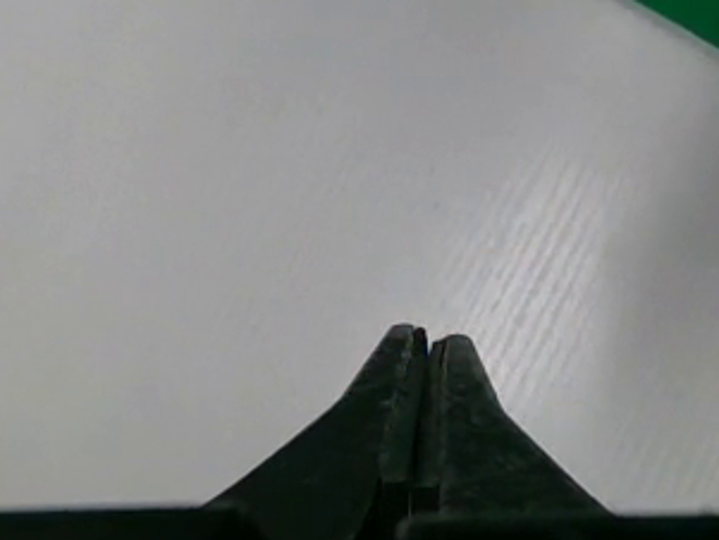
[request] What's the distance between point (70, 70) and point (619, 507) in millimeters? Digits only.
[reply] 248
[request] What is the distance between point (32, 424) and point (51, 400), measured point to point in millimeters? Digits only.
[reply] 13
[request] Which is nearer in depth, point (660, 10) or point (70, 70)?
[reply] point (660, 10)
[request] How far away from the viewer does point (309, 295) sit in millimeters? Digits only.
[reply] 330
